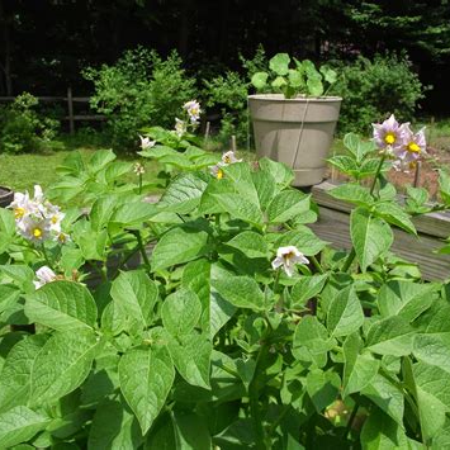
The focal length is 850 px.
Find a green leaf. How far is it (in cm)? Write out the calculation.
Location: (146, 382)
Endpoints: (145, 434), (147, 347)
Size in the image = √((147 − 145)² + (434 − 347)²) = 87 px
True size ≈ 9.9 cm
Distance = focal length × true size / size in the image = 850 × 9.9 / 87 = 96.7 cm
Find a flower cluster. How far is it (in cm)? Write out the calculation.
Location: (38, 217)
Endpoints: (15, 194), (62, 242)
Size in the image = √((62 − 15)² + (242 − 194)²) = 67 px
True size ≈ 10.0 cm
Distance = focal length × true size / size in the image = 850 × 10.0 / 67 = 126.9 cm
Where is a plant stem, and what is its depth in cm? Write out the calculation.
Location: (372, 193)
Endpoints: (344, 271), (384, 154)
Size in the image = √((384 − 344)² + (271 − 154)²) = 124 px
True size ≈ 18.4 cm
Distance = focal length × true size / size in the image = 850 × 18.4 / 124 = 126.1 cm
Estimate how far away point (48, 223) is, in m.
1.265
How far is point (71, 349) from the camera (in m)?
0.994
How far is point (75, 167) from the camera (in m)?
1.427
